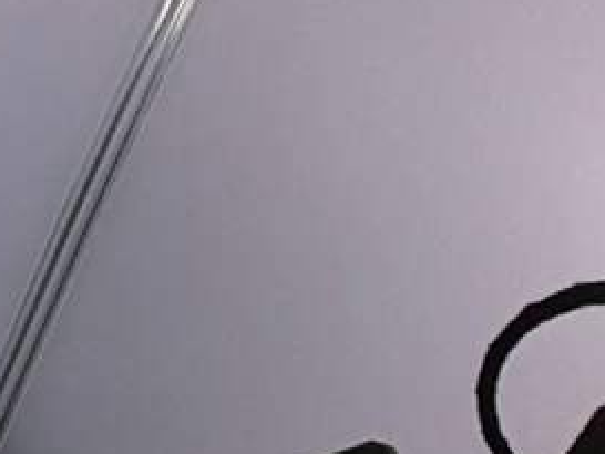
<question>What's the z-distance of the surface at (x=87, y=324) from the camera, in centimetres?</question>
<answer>85.2 centimetres.</answer>
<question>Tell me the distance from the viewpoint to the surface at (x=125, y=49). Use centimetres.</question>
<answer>81.2 centimetres.</answer>
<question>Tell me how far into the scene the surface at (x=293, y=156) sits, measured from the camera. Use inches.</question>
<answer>31.4 inches.</answer>
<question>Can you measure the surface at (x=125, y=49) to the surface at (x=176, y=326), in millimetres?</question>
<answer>314 millimetres.</answer>
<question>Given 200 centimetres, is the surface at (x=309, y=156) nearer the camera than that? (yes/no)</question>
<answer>Yes.</answer>
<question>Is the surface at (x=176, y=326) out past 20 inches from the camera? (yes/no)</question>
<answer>Yes.</answer>
